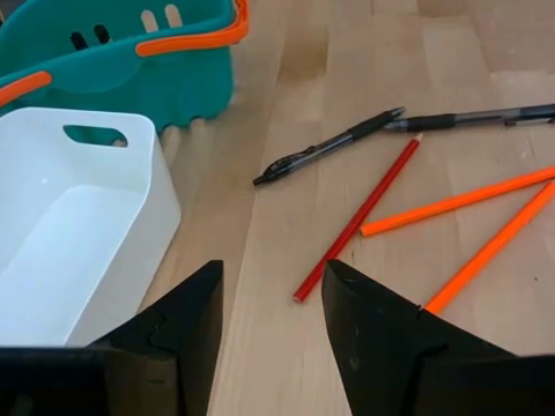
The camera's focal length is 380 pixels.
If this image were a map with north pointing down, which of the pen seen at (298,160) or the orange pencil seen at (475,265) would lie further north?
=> The orange pencil
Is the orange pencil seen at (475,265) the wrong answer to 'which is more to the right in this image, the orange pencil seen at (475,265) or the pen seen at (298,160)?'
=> No
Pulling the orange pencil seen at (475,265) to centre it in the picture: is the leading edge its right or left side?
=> Left
